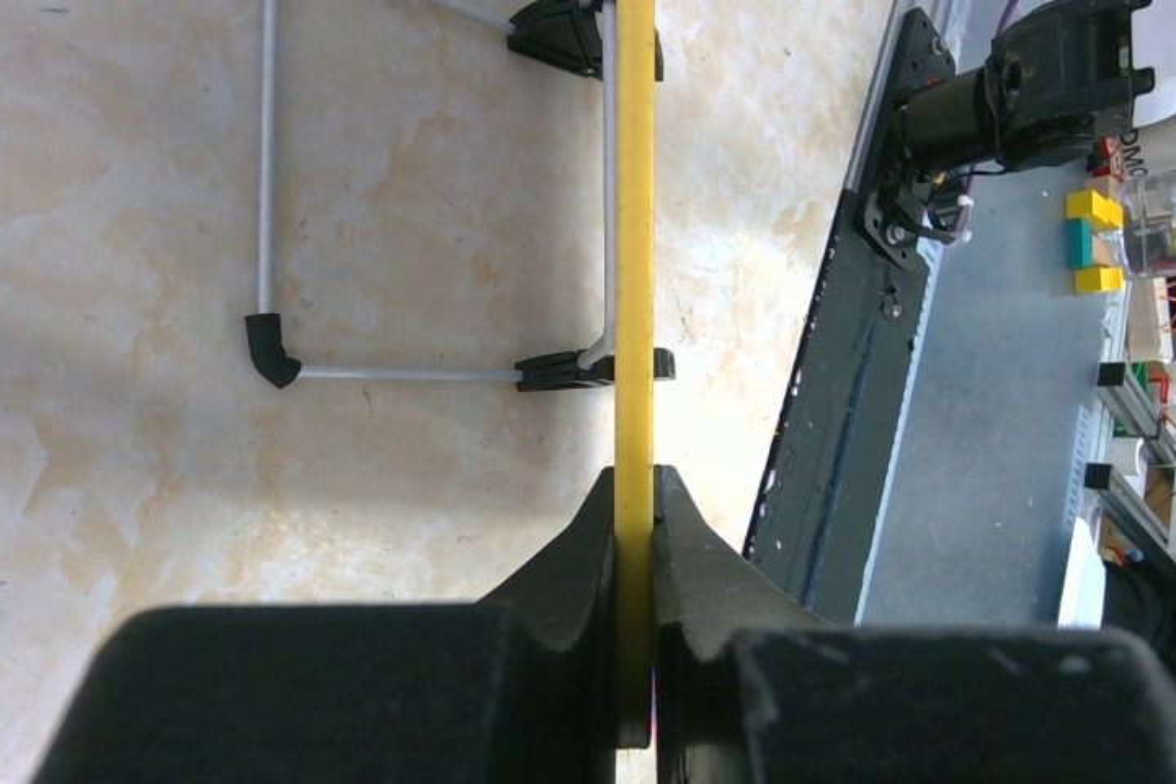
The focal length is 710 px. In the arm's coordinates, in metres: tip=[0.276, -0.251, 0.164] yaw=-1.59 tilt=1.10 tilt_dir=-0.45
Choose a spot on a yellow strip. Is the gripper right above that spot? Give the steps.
Yellow strip: at (624, 461)
Spot straight below the gripper: (386, 464)
Offset right in the image ~ -0.029 m, ignoring height (the point only appears right of the landing spot because of the viewpoint)
Offset up in the image ~ 0.006 m
Image right, in the arm's axes = (cos(yaw), sin(yaw)) = (cos(-1.59), sin(-1.59)) = (-0.019, -1.000)
Image up, in the arm's axes = (-sin(yaw), cos(yaw)) = (1.000, -0.019)
Move = offset right * image right + offset up * image up = -0.029 * (-0.019, -1.000) + 0.006 * (1.000, -0.019) = (0.007, 0.029) m
Target = tip + move = (0.276, -0.251) + (0.007, 0.029) = (0.283, -0.222) m
Length of the move = sqrt(0.007**2 + 0.029**2) = 0.030 m
Lined up (within 0.02 m)? 0.030 >= 0.02, so no
